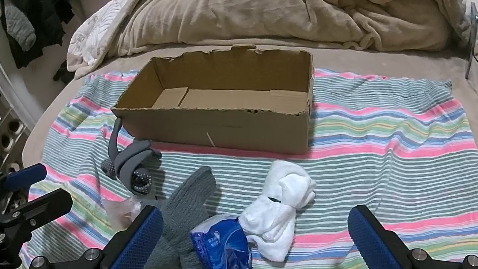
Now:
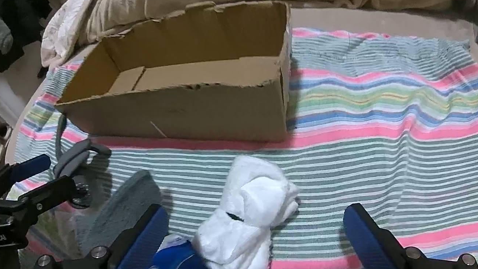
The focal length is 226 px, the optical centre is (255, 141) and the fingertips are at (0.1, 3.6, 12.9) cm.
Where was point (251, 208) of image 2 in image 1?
[286, 192]
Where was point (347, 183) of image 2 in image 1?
[347, 183]
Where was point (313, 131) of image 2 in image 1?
[325, 148]
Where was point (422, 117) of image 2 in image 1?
[405, 141]
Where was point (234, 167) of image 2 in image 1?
[273, 167]
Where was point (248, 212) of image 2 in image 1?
[285, 195]
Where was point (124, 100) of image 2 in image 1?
[184, 114]
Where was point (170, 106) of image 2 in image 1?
[229, 123]
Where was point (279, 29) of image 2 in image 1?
[304, 71]
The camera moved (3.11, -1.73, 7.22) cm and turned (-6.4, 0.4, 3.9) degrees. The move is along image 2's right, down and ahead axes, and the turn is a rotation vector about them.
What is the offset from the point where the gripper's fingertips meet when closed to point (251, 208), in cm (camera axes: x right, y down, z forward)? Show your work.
In image 1: (286, 192)
Lens distortion: small
With the camera's turn undone = (286, 192) rotated by (6.4, -0.4, -3.9) degrees = (286, 164)
Disparity in y = 164 - 208 = -44 px
Pixels from centre = 164 - 141 = 23 px
Depth = (focal length * move down - pixels from centre * move ahead) / disparity = (226 * (-1.73) - 23 * 7.22) / (-44) = (-390.98 - 166.06) / (-44) = -557.04 / (-44) = 12.7 cm
Right of the camera = (x - centre x) * depth / focal length = (251 - 255) * 12.7 / 226 = -0.2 cm
Down from the camera = (y - centre y) * depth / focal length = (208 - 141) * 12.7 / 226 = 3.8 cm
Offset = (right, down, depth) - fingertips = (-0.2, 3.8, 12.7) - (0.1, 3.6, 12.9) = (-0.3, 0.2, -0.2) cm
Between the fingers? yes
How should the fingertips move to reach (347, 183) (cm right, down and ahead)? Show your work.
In image 1: (347, 183)
Lens distortion: small
With the camera's turn undone = (347, 183) rotated by (6.4, -0.4, -3.9) degrees = (346, 151)
Disparity in y = 151 - 183 = -32 px
Pixels from centre = 151 - 141 = 10 px
Depth = (focal length * move down - pixels from centre * move ahead) / disparity = (226 * (-1.73) - 10 * 7.22) / (-32) = (-390.98 - 72.2) / (-32) = -463.18 / (-32) = 14.5 cm
Right of the camera: about 6.4 cm
Down from the camera: about 3.0 cm
Offset = (right, down, depth) - fingertips = (6.4, 3.0, 14.5) - (0.1, 3.6, 12.9) = (6.3, -0.6, 1.6) cm
Between the fingers? no
